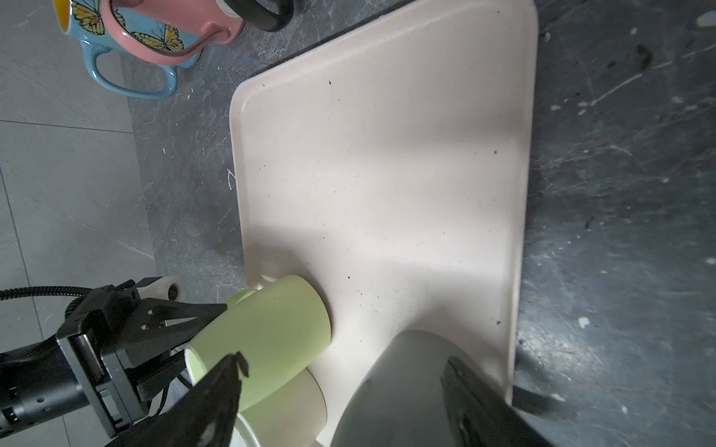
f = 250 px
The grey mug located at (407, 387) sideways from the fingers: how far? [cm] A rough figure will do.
right by 4 centimetres
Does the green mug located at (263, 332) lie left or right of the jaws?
left
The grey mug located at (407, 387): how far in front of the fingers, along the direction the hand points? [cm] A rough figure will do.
approx. 3 centimetres
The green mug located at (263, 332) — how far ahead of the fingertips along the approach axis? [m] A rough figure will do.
approx. 0.09 metres
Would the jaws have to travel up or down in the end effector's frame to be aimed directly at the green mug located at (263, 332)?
down
